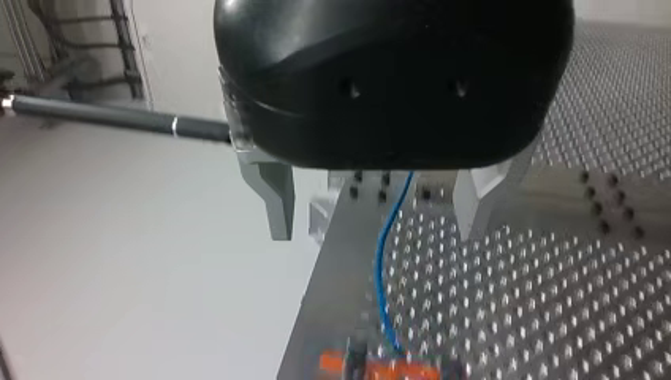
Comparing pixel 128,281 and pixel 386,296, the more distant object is pixel 128,281.
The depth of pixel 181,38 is 1753 mm.
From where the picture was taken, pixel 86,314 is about 1189 mm away.
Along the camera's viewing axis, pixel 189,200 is 1588 mm out.
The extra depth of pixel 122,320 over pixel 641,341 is 824 mm.
